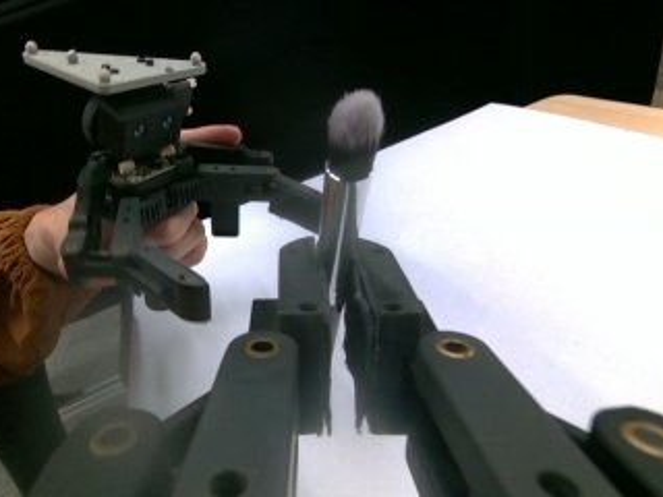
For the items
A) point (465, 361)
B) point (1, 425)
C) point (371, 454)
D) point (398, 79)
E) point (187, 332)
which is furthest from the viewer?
point (398, 79)

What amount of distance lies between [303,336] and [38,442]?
486 mm

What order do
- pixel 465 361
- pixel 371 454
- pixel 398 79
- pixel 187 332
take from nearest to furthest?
pixel 465 361 < pixel 371 454 < pixel 187 332 < pixel 398 79

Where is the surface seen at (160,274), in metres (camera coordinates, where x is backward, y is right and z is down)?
(-0.186, -0.073, 0.011)

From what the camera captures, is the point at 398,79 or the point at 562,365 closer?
the point at 562,365

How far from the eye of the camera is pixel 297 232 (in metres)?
0.45

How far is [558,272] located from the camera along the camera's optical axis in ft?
1.03

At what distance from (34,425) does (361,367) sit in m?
0.47

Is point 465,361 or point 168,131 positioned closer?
point 465,361

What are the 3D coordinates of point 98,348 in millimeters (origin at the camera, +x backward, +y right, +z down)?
(-1501, -813, 351)

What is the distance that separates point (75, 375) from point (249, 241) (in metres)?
1.28

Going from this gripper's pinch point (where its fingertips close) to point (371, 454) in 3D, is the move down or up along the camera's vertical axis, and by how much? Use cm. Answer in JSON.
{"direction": "down", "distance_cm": 10.0}

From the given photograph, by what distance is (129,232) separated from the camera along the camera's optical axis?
0.674ft

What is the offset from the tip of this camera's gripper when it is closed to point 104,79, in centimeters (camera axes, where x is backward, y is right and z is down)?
(-9.8, -11.0, -8.9)

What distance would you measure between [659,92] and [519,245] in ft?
4.90

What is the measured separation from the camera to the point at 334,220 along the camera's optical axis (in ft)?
0.29

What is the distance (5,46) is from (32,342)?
758mm

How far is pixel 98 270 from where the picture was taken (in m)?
0.19

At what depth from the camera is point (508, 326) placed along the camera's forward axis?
0.28 meters

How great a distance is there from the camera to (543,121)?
1.701 feet

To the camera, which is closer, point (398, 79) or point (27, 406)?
point (27, 406)

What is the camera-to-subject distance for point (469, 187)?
1.446 ft

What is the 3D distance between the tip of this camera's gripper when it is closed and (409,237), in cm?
29.1

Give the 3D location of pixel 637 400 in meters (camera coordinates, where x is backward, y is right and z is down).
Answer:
(-0.227, 0.145, 0.073)

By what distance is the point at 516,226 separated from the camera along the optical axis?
0.37 meters

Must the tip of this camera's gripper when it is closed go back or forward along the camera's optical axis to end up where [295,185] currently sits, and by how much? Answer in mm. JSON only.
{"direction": "forward", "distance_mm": 144}

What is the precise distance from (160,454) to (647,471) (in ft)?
0.18
